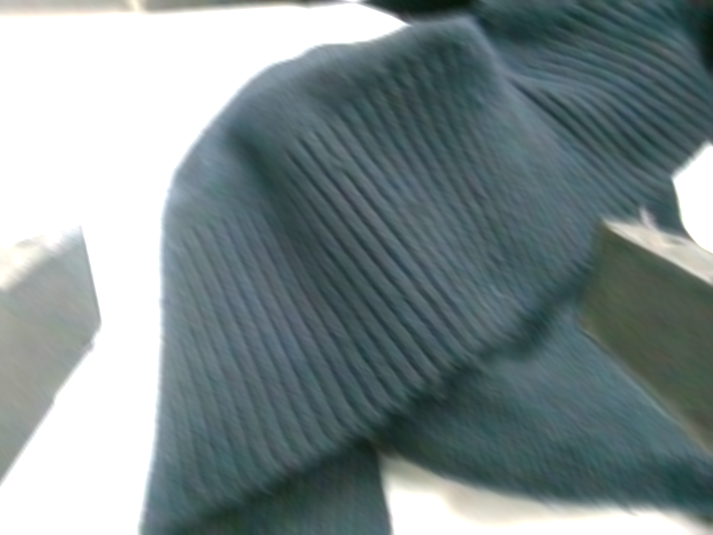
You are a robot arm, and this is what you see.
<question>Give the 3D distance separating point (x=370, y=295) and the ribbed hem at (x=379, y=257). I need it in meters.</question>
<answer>0.010m</answer>
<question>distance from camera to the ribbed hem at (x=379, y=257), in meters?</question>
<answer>0.121m</answer>
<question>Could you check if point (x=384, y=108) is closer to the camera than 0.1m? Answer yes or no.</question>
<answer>no</answer>
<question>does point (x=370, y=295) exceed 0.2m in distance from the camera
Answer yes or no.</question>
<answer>no</answer>
